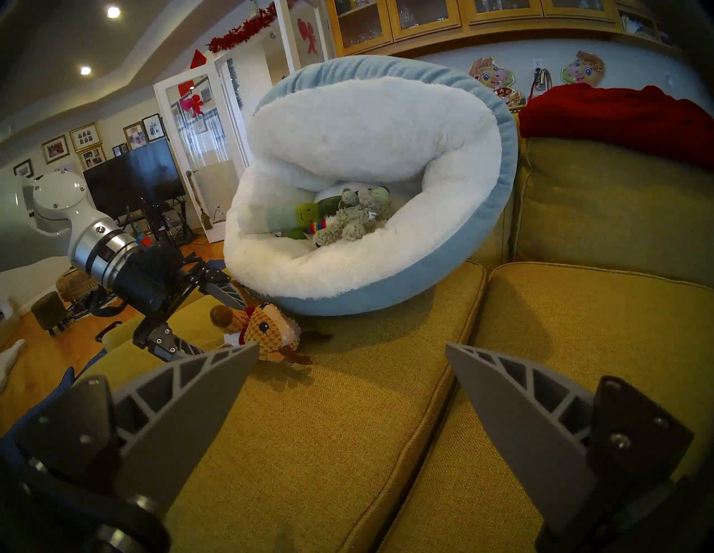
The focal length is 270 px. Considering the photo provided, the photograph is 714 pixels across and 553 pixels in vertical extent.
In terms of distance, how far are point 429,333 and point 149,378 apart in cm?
34.0

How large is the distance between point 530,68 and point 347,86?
1.81 metres

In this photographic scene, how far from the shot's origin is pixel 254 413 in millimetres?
284

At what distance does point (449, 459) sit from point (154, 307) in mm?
354

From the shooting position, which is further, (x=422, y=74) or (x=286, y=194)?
(x=286, y=194)

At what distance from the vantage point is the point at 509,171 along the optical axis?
0.891 feet

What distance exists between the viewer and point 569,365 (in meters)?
0.25

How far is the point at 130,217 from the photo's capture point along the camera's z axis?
11.535ft

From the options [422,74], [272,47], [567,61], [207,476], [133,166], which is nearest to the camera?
[207,476]

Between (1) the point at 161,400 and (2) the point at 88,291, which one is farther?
(2) the point at 88,291

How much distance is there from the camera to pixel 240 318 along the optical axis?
0.34m

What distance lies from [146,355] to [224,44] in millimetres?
3186

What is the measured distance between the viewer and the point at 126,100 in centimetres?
326.1

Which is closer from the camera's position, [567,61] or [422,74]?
[422,74]

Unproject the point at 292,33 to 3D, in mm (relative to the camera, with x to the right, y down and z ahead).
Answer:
(-354, -1441, 1409)

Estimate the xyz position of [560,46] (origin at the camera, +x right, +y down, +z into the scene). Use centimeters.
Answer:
(121.3, -132.3, 117.8)

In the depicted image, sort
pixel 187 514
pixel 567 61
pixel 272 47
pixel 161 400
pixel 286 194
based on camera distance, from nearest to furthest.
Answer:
pixel 161 400, pixel 187 514, pixel 286 194, pixel 567 61, pixel 272 47

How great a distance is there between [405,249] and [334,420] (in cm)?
19.4

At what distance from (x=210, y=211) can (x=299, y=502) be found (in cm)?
388.6

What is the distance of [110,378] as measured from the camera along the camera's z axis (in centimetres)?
39.0

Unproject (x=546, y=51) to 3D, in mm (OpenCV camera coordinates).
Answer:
(1141, -1305, 1238)

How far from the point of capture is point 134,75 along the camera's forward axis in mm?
2709

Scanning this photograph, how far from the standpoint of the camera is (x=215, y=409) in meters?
0.08
